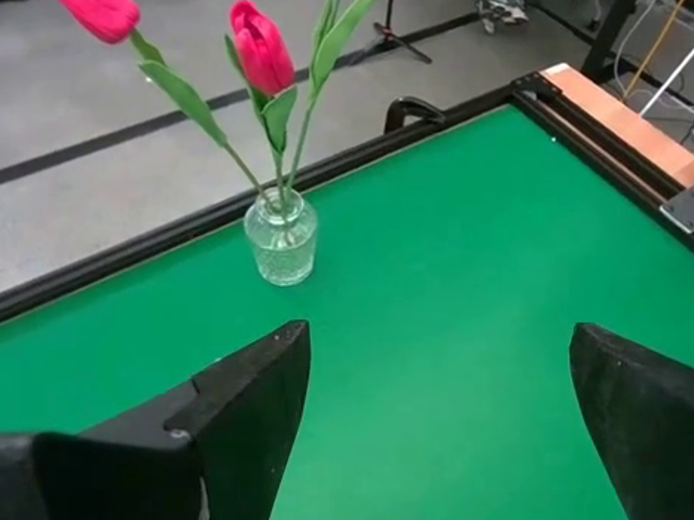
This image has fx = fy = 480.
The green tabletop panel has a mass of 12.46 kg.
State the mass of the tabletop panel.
12.46 kg

In this picture, how far from the camera is the spot at (231, 260) in centimetres?
About 55.0 centimetres

The far-centre vase at (281, 242) or the spot at (277, 361), which one's closer?
The spot at (277, 361)

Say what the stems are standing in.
A clear glass vase

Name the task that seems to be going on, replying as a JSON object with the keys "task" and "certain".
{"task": "possibly reaching for something on the table, though the gripper is open and holding nothing", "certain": false}

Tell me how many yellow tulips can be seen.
None of the tulips in view are yellow; the two blooms are pinkish red.

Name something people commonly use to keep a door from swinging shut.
A doorstop

Based on this photo, what's the distance between the far-centre vase at (281, 242) and the spot at (654, 287) in centimetres?
About 44.9 centimetres

Tell me if the spot at (654, 287) is beyond 30 centimetres from the camera.
Yes

